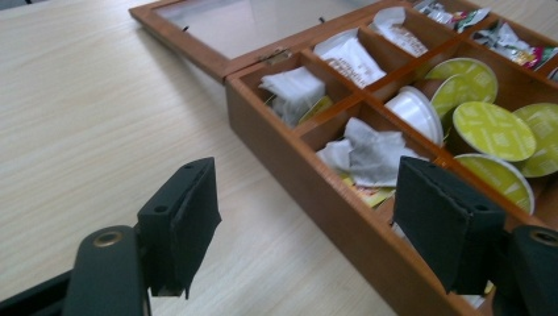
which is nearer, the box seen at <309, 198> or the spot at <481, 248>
The spot at <481, 248>

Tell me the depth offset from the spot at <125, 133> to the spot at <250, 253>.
-1.8 in

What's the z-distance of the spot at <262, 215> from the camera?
7.4 in

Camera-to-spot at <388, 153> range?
6.2 in

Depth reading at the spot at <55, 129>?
8.5 in

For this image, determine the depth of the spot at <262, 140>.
7.4 in

